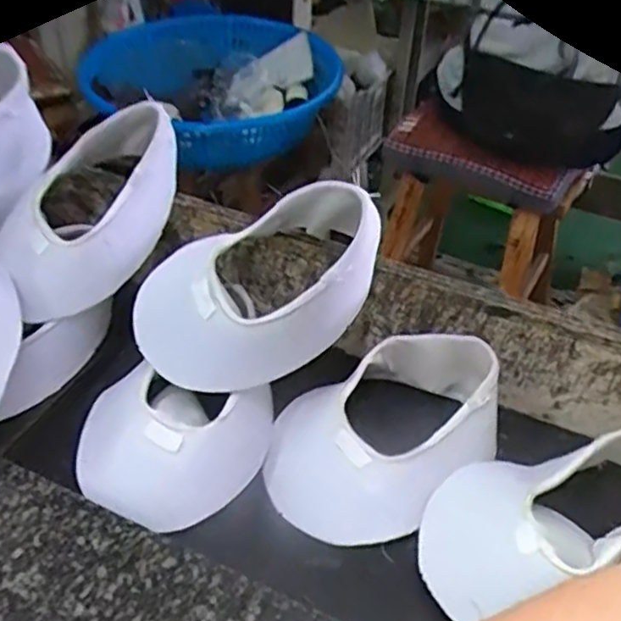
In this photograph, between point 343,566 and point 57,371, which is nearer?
point 343,566

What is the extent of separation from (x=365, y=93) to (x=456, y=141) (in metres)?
0.416

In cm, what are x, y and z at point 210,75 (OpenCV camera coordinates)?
(-19.0, -44.7, 125.1)

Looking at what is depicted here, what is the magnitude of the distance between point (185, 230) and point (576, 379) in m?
0.298

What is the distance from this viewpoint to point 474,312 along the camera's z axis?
43.7 centimetres

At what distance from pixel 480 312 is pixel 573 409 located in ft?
0.328

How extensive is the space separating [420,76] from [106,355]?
1299 millimetres

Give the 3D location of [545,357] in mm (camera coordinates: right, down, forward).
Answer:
(156, 31, 437)

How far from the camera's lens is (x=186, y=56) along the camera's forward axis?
1284mm

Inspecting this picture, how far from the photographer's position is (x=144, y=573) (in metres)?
0.365

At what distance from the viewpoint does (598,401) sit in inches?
17.38

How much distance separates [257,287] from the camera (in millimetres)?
514

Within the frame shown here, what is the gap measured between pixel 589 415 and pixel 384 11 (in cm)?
201.7

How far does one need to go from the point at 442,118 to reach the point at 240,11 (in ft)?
1.554

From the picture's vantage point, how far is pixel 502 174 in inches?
43.01

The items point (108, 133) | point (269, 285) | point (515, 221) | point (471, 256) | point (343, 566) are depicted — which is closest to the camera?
point (343, 566)

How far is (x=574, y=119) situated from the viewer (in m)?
1.015

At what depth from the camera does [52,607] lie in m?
0.350

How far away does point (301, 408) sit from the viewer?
0.458 metres

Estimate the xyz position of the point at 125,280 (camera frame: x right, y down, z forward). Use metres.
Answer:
(-0.132, -0.021, 0.468)

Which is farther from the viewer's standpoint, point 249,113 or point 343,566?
point 249,113

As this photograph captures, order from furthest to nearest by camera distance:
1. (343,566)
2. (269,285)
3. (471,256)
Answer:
(471,256), (269,285), (343,566)
